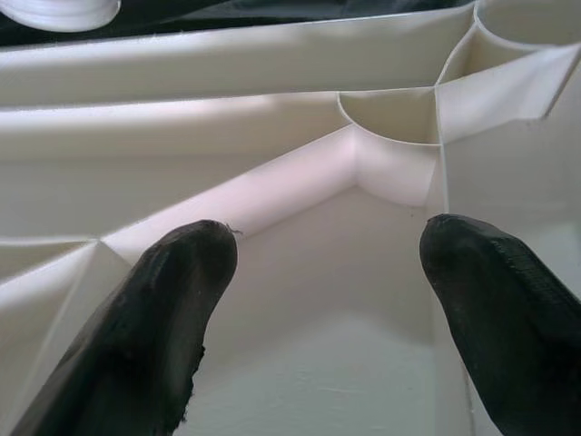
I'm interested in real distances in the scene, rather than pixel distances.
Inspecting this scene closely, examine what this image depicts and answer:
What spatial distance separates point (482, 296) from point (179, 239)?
0.064m

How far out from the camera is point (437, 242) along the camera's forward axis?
0.094 metres

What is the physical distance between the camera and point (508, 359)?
2.54 inches

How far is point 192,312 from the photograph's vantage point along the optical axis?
0.246 ft

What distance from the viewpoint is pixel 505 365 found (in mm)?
66

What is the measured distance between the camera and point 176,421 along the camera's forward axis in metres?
0.069

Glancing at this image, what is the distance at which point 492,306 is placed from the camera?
0.068m

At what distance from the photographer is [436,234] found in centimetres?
9.6

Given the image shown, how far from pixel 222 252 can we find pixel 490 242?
0.061m

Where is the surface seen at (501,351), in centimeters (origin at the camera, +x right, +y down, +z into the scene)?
(3.7, 2.4, 6.6)

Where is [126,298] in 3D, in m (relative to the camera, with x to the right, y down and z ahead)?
(-0.029, 0.014, 0.063)

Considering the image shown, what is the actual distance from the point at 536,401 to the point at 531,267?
2.2cm

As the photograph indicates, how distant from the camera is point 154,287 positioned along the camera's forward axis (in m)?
0.066

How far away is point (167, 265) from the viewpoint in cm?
7.2

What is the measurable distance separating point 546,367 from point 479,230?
0.106ft

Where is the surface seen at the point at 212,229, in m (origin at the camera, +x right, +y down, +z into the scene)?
(-0.021, 0.003, 0.095)
